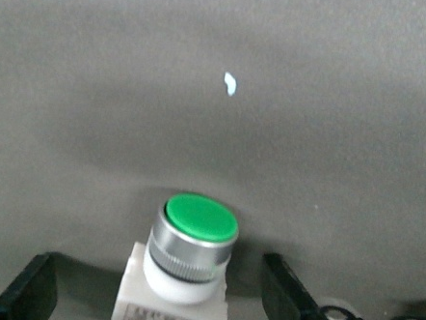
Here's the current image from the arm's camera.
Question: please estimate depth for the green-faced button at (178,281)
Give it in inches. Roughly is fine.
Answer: 5 in

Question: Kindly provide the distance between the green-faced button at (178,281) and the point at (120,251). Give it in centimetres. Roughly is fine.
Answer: 4 cm

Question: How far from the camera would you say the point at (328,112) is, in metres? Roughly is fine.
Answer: 0.12 m

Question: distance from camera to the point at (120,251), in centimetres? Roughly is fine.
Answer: 15 cm

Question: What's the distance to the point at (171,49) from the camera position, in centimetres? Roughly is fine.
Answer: 12 cm

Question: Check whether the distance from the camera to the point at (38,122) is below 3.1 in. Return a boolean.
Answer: false

